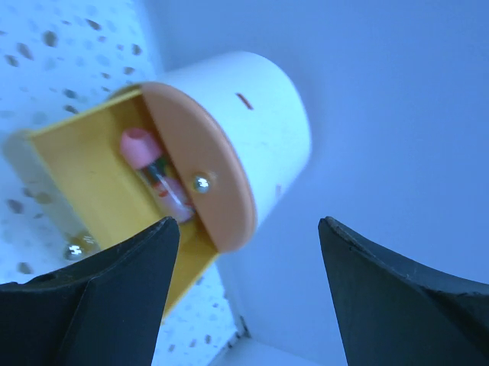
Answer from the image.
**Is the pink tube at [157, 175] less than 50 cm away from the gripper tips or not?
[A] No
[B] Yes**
[B]

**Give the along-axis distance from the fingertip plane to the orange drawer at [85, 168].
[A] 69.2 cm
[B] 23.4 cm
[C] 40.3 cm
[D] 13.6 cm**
[D]

